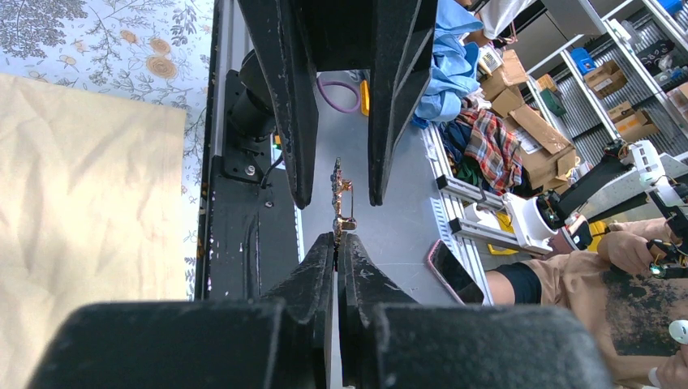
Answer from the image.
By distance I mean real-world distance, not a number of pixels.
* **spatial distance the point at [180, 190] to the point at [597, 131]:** 4.030m
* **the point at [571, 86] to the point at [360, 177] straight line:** 4.049m
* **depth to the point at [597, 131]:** 3.374m
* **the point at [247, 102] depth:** 0.464m
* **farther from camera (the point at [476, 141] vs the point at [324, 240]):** the point at [476, 141]
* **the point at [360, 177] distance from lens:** 0.638m
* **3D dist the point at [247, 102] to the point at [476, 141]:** 0.916m
